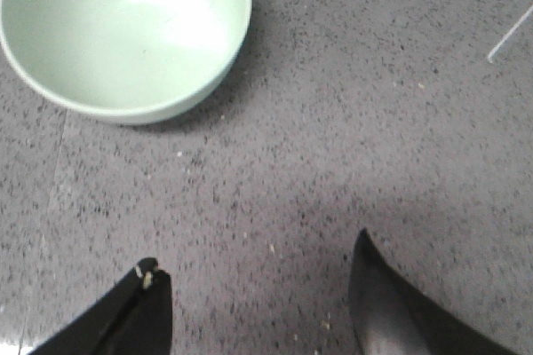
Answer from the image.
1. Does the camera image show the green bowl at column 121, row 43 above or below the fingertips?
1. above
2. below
1.
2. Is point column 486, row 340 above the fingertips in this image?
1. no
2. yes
1.
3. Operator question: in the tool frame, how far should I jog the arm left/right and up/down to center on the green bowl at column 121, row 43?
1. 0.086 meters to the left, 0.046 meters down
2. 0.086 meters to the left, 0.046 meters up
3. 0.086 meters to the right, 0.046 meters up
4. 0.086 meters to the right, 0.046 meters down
2.
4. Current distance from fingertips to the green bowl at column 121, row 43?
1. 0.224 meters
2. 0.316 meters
1.
